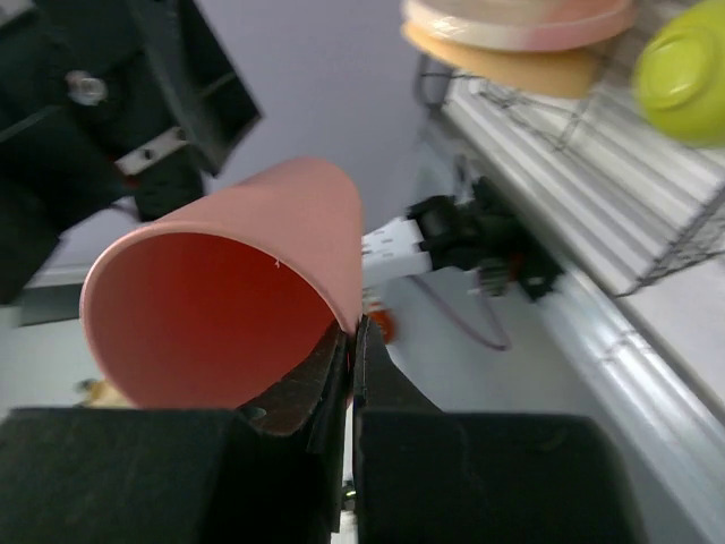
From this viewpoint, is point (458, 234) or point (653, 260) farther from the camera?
point (458, 234)

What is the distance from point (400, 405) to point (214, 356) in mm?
120

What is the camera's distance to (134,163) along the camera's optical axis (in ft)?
0.76

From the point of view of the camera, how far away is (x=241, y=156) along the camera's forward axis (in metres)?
0.73

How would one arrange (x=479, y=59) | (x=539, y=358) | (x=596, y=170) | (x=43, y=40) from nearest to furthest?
(x=43, y=40) < (x=479, y=59) < (x=596, y=170) < (x=539, y=358)

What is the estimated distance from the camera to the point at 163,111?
224mm

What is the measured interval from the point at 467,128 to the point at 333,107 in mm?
218

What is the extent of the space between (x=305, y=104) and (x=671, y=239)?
21.13 inches

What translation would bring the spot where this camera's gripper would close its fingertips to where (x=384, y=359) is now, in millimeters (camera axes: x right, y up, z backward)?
(8, -2, 48)

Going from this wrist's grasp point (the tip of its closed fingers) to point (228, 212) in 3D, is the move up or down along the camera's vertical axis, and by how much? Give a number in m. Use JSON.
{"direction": "up", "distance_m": 0.035}

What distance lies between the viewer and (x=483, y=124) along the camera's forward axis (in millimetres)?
653

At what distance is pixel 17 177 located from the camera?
21.4 centimetres

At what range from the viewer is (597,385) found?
1.642 feet

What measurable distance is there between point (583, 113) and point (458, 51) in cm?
19.5

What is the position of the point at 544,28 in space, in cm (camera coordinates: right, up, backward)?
(13.5, 18.7, -34.3)

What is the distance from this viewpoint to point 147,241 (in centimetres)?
14.3

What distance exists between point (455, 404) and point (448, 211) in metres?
0.40

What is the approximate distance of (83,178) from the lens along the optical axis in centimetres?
22.3

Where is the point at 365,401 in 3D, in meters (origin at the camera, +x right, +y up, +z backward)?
(-0.001, -0.023, -0.079)

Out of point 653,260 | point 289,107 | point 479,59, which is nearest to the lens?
point 479,59

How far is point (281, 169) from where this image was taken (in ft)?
0.63

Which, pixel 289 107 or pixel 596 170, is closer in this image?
pixel 596 170

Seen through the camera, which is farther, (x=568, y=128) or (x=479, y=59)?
(x=568, y=128)

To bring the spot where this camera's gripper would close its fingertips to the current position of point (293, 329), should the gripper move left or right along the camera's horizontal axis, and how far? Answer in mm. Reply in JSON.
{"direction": "left", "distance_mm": 29}

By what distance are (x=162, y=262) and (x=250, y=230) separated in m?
0.06

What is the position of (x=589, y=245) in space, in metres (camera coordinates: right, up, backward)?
(0.245, 0.027, -0.498)

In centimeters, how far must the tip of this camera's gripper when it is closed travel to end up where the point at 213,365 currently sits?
6.4
